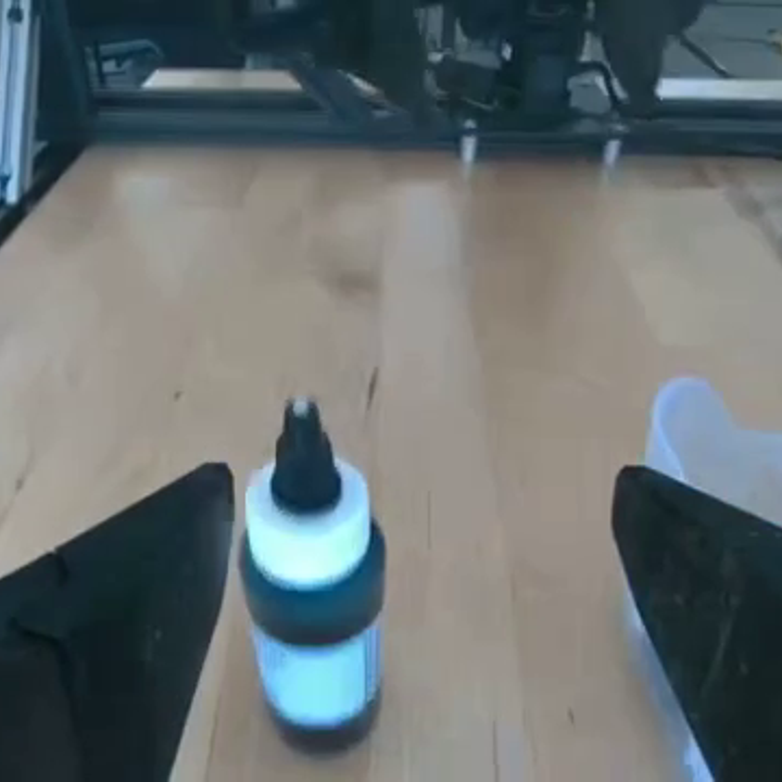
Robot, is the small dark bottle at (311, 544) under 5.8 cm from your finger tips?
yep
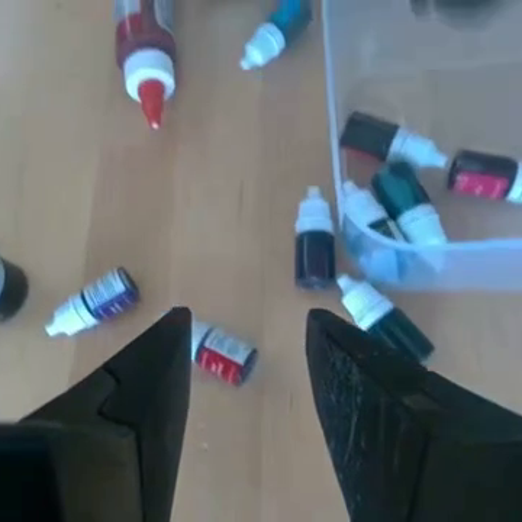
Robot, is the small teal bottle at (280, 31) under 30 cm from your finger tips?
yep
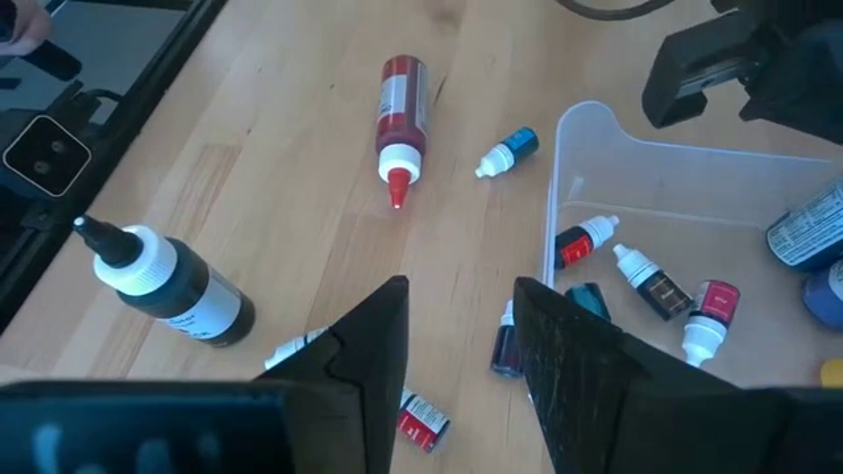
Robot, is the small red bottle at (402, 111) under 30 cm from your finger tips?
yep
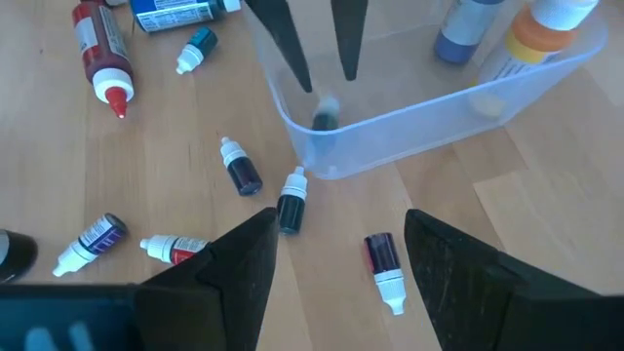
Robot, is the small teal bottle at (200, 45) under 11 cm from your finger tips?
nope
